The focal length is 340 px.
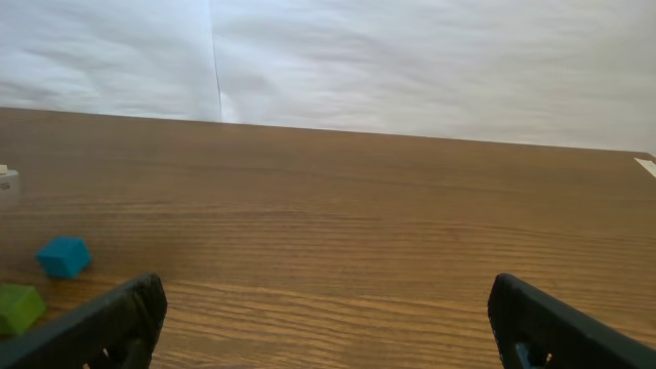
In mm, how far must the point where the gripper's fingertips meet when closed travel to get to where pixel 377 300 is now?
226

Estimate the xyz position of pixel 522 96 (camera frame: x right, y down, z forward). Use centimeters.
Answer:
(33.8, -15.8, 57.6)

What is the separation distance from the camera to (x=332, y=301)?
1.000 feet

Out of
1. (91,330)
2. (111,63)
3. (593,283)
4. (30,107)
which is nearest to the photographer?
(91,330)

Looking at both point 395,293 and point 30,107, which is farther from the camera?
point 30,107

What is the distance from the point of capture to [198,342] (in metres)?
0.265

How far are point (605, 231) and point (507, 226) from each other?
0.122 m

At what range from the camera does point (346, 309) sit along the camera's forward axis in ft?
0.982

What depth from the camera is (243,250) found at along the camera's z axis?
35.6 cm

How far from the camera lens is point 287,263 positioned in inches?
13.45

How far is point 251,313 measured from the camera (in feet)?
0.953

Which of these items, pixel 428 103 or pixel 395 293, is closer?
pixel 395 293

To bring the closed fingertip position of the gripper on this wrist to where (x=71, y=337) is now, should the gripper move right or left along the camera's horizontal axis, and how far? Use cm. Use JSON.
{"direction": "left", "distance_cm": 5.2}

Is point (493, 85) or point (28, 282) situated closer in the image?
point (28, 282)

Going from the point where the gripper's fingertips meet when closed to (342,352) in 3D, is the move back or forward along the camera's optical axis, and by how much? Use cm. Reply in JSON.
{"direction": "forward", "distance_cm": 16.5}

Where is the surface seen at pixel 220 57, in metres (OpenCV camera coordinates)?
(-0.183, -0.225, 0.578)

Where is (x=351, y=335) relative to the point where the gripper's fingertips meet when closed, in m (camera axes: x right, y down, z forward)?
(0.020, 0.092, 0.177)

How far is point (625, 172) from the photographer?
0.548 meters

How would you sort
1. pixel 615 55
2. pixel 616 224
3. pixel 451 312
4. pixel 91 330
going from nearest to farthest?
pixel 91 330 → pixel 451 312 → pixel 616 224 → pixel 615 55

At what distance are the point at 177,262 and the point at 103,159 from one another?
0.279m

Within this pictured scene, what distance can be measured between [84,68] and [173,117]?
0.566 feet

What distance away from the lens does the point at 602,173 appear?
540mm

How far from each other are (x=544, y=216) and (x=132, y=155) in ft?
1.952

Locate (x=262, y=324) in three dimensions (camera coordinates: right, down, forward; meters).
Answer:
(-0.054, 0.115, 0.282)

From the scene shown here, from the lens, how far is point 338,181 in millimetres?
481

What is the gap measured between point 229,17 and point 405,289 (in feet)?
1.619

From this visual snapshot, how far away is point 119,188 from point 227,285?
9.44 inches
